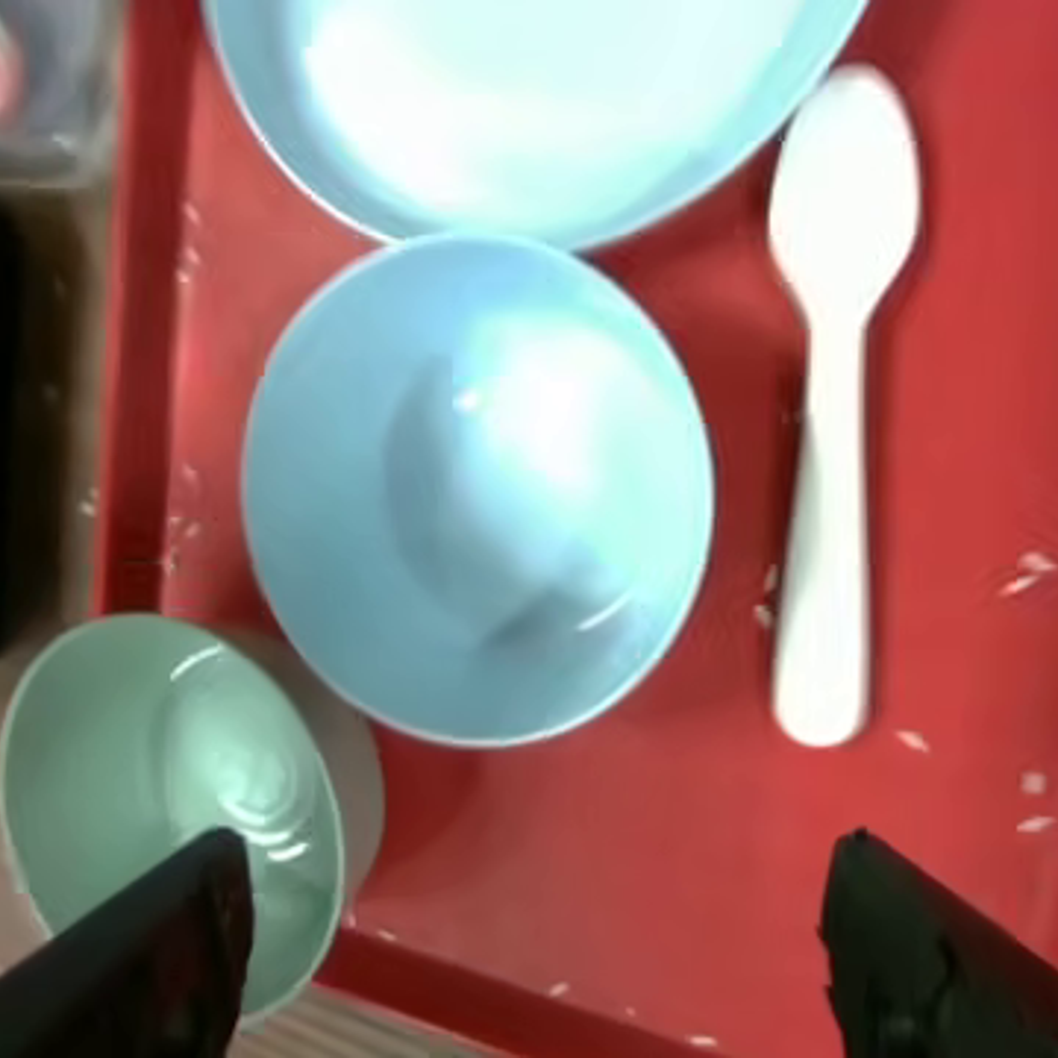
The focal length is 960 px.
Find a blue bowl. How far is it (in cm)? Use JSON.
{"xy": [477, 483], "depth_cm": 26.8}
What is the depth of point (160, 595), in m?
0.313
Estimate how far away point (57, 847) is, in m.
0.291
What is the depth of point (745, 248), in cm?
23.9
